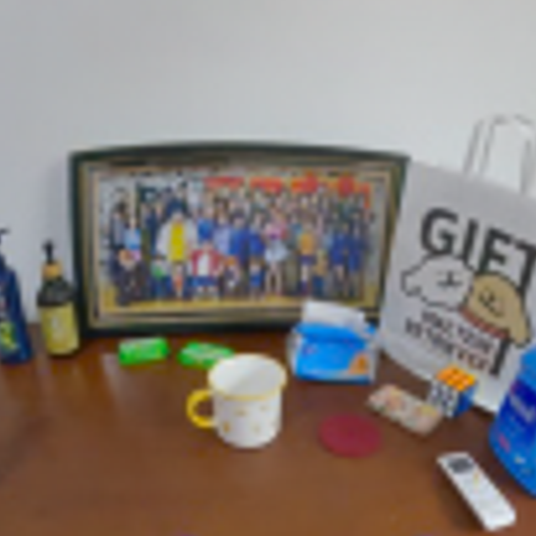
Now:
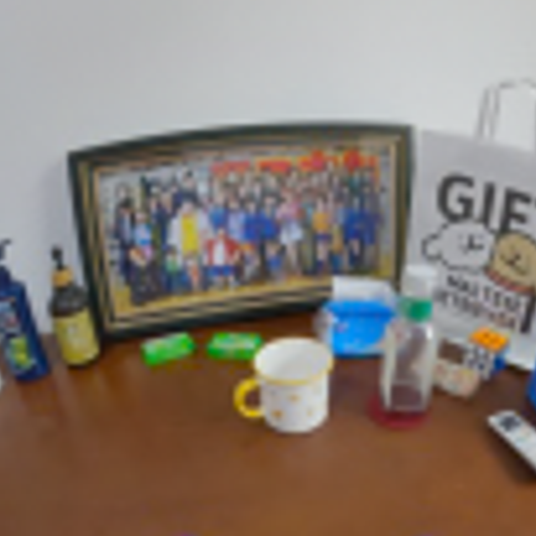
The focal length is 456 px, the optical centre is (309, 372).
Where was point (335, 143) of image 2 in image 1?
[329, 167]
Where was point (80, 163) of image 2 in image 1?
[81, 164]
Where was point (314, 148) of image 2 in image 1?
[308, 170]
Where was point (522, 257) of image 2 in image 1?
[498, 298]
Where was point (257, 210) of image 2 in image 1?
[245, 227]
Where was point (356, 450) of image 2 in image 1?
[297, 471]
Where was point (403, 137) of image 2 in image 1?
[399, 167]
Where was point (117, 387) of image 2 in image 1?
[92, 381]
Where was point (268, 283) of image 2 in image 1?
[248, 299]
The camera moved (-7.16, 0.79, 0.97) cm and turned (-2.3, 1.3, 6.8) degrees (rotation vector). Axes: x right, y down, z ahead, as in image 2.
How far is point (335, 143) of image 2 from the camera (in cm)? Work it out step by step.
Match in image 1: (329, 167)
Lens distortion: too large to triangulate
Depth: about 72.9 cm
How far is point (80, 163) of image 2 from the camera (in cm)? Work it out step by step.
Match in image 1: (81, 164)
Lens distortion: too large to triangulate
Depth: about 60.1 cm
